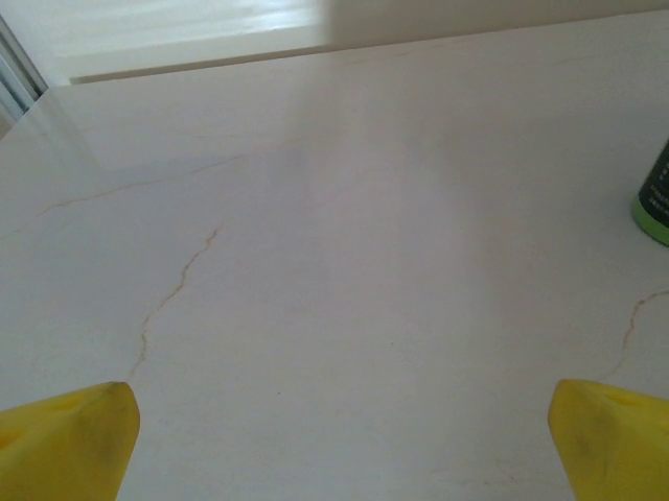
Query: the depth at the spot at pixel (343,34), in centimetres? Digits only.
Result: 39.8
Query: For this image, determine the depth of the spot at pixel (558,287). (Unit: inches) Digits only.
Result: 7.4
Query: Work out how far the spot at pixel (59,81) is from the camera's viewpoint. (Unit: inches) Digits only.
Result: 16.8
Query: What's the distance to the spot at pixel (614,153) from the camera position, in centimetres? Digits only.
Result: 24.5
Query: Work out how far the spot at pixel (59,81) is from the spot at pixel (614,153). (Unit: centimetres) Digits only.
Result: 50.8
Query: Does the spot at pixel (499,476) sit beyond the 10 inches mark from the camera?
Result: no
